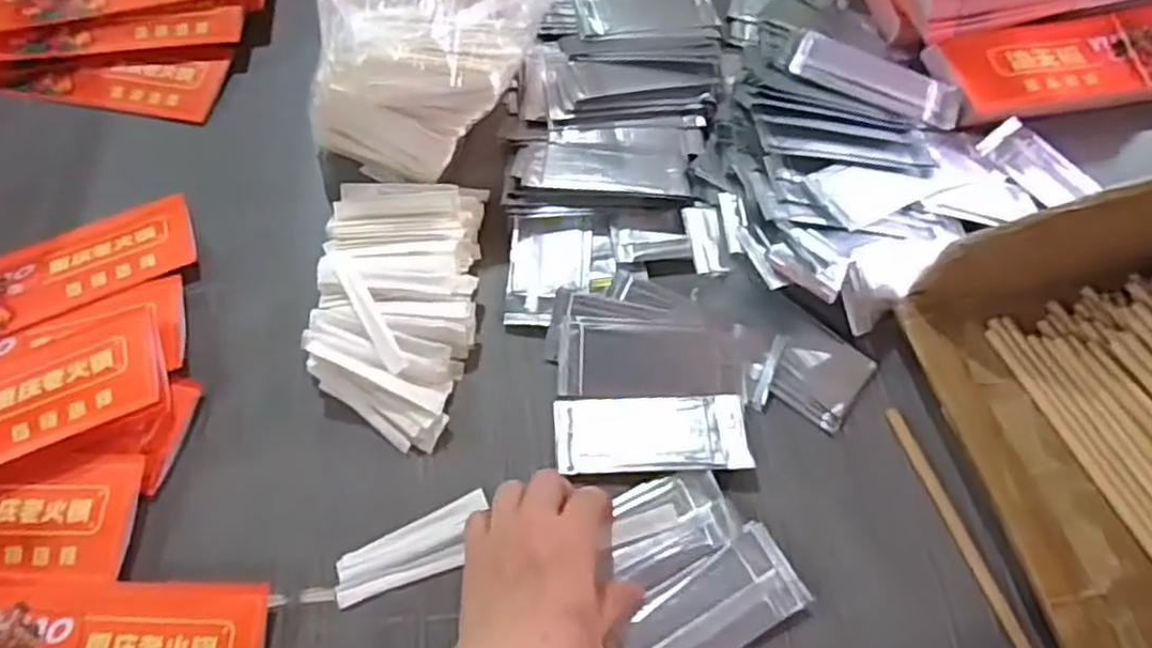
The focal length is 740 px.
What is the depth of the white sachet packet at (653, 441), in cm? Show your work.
Endpoints: (553, 438), (746, 432)
Actual span ≈ 12.3 cm
Span in pixels = √((746 - 553)² + (438 - 432)²) = 193 px
Depth = focal length · actual span / span in pixels = 740 · 12.3 / 193 = 47.2 cm
